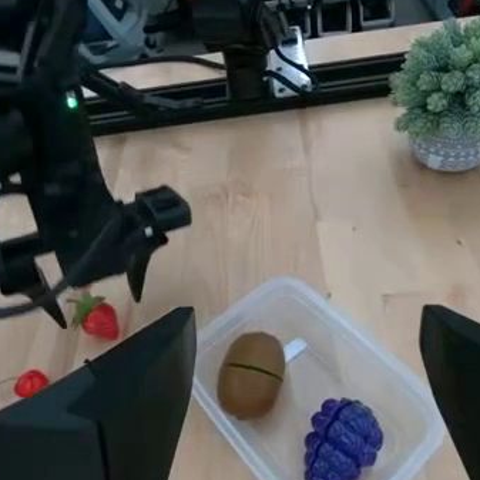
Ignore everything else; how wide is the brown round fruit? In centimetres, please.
4.6 centimetres

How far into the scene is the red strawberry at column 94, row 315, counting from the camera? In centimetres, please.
41.1 centimetres

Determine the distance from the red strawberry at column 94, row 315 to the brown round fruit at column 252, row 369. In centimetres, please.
16.3 centimetres

